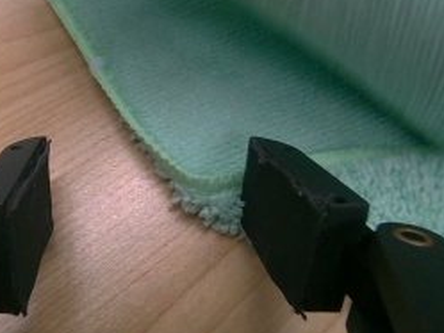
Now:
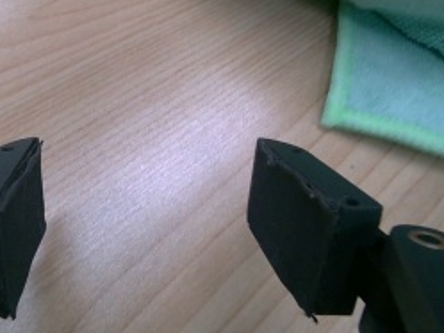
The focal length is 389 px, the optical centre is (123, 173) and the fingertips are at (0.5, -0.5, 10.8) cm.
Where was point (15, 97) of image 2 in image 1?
[32, 97]
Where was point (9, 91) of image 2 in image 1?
[26, 91]
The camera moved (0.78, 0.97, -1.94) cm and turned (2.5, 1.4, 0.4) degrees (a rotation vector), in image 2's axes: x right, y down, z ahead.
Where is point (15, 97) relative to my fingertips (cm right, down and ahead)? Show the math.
In image 1: (32, 97)
Lens distortion: small
Corrected for the turn = (32, 97) rotated by (-2.5, -1.4, -0.4) degrees = (22, 115)
Shift in y = 115 - 97 = 18 px
Pixels from centre = 115 - 173 = -58 px
Depth = (focal length · move down - pixels from centre · move ahead) / shift = (389 · 0.97 - (-58) · (-1.94)) / 18 = (377.33 - 112.52) / 18 = 264.81 / 18 = 14.7 cm
Right of the camera = (x - centre x) · depth / focal length = (15 - 123) · 14.7 / 389 = -4.1 cm
Down from the camera = (y - centre y) · depth / focal length = (97 - 173) · 14.7 / 389 = -2.9 cm
Offset = (right, down, depth) - fingertips = (-4.1, -2.9, 14.7) - (0.5, -0.5, 10.8) = (-4.6, -2.4, 3.9) cm
Between the fingers? no
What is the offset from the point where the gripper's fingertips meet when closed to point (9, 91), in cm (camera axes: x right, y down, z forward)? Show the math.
In image 1: (26, 91)
Lens distortion: small
Corrected for the turn = (26, 91) rotated by (-2.5, -1.4, -0.4) degrees = (16, 109)
Shift in y = 109 - 91 = 18 px
Pixels from centre = 109 - 173 = -64 px
Depth = (focal length · move down - pixels from centre · move ahead) / shift = (389 · 0.97 - (-64) · (-1.94)) / 18 = (377.33 - 124.16) / 18 = 253.17 / 18 = 14.1 cm
Right of the camera = (x - centre x) · depth / focal length = (9 - 123) · 14.1 / 389 = -4.1 cm
Down from the camera = (y - centre y) · depth / focal length = (91 - 173) · 14.1 / 389 = -3.0 cm
Offset = (right, down, depth) - fingertips = (-4.1, -3.0, 14.1) - (0.5, -0.5, 10.8) = (-4.6, -2.5, 3.3) cm
Between the fingers? no
